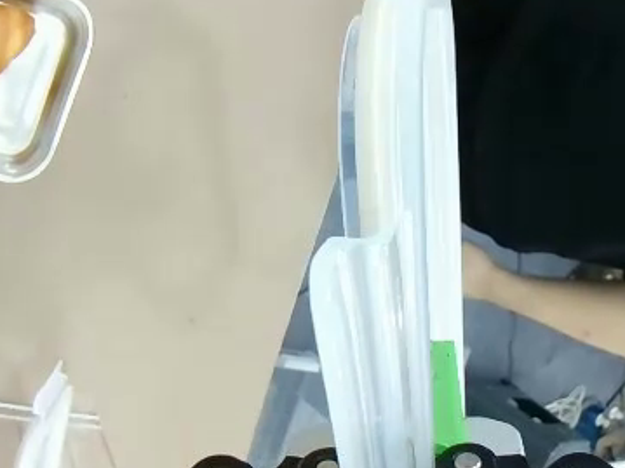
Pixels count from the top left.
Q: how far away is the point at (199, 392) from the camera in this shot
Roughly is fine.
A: 22 inches
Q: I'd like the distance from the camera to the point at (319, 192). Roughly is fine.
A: 23 inches
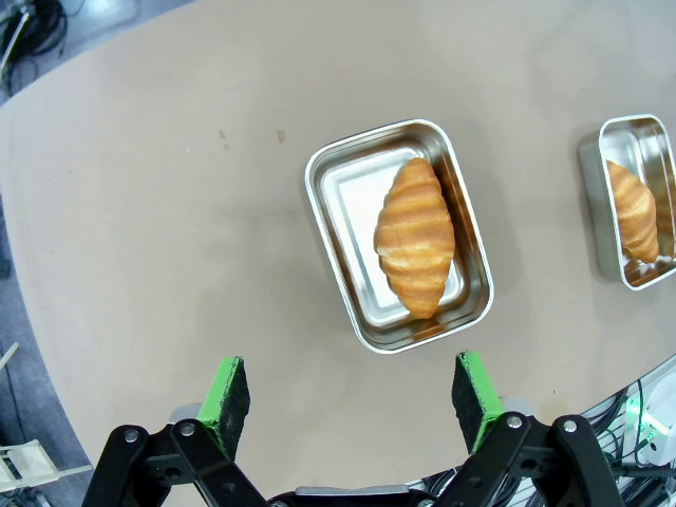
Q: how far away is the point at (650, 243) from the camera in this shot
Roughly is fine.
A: 13 inches
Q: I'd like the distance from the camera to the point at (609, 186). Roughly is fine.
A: 12 inches
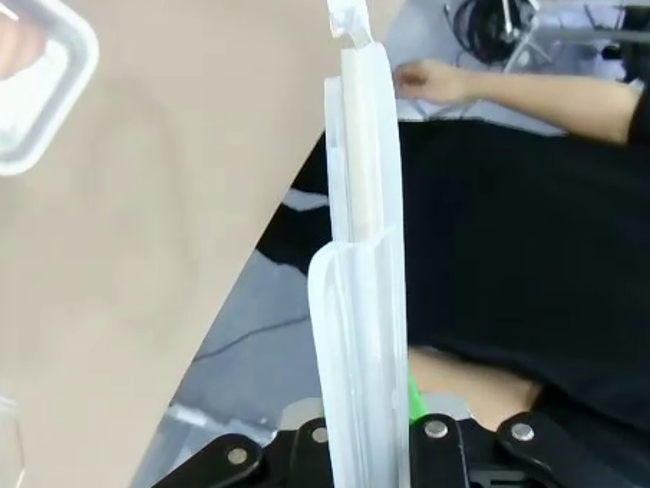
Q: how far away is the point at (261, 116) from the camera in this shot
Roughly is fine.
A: 21 inches
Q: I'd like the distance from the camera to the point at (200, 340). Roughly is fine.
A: 21 inches
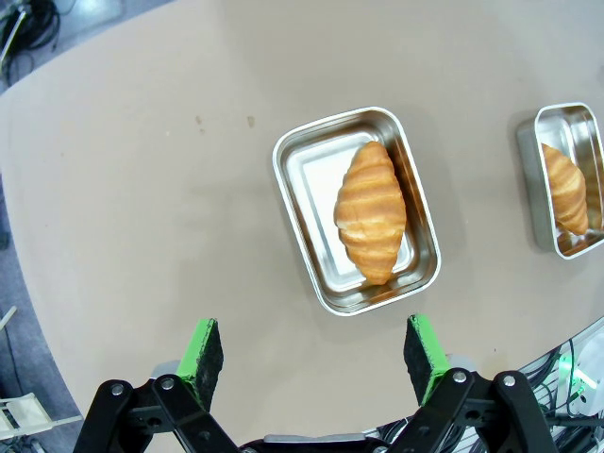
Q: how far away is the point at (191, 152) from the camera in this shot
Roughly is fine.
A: 14 inches
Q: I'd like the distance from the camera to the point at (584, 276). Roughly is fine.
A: 15 inches
